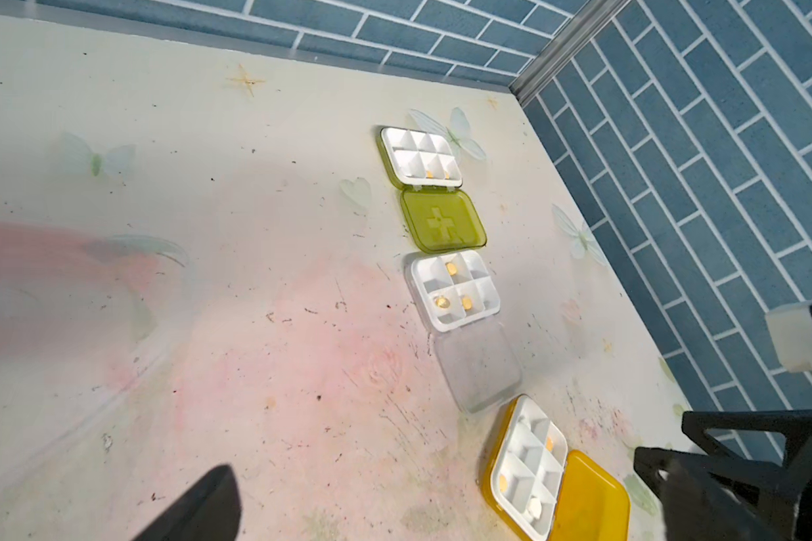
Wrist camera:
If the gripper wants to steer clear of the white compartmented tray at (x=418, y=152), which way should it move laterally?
right

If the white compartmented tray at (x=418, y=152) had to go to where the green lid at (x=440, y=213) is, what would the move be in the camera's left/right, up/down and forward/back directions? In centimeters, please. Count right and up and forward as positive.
[2.4, -6.1, -0.7]

